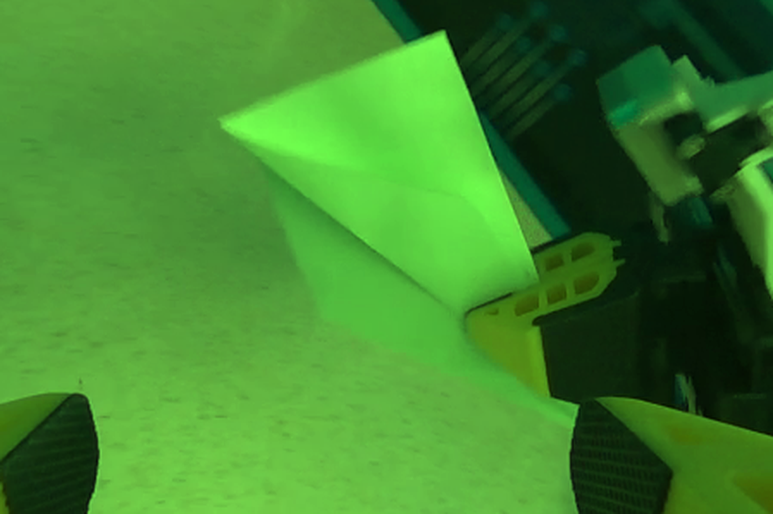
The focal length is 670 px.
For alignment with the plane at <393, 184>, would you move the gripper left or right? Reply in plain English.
I'd say right.
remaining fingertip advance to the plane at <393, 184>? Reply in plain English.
Something like 15.6 cm.
